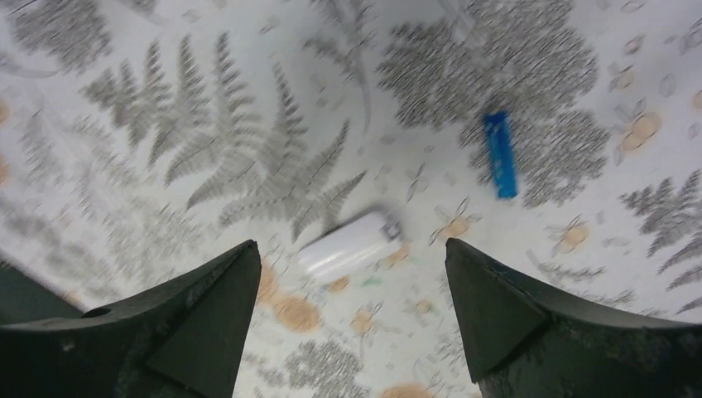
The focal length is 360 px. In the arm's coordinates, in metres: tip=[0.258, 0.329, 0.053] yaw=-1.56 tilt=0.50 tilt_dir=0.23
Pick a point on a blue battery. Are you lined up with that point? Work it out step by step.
Blue battery: at (500, 155)
Where the gripper would land: (364, 201)
Error right in the image: about 0.065 m
Error up in the image: about 0.030 m
Image right, in the arm's axes = (cos(yaw), sin(yaw)) = (cos(-1.56), sin(-1.56)) = (0.011, -1.000)
Image up, in the arm's axes = (-sin(yaw), cos(yaw)) = (1.000, 0.011)
Move = error right * image right + error up * image up = 0.065 * (0.011, -1.000) + 0.030 * (1.000, 0.011) = (0.031, -0.065) m
New position = tip + move = (0.258, 0.329) + (0.031, -0.065) = (0.289, 0.264) m
Length of the move = sqrt(0.031^2 + (-0.065)^2) = 0.072 m
Lined up (within 0.02 m)? 0.072 >= 0.02, so no
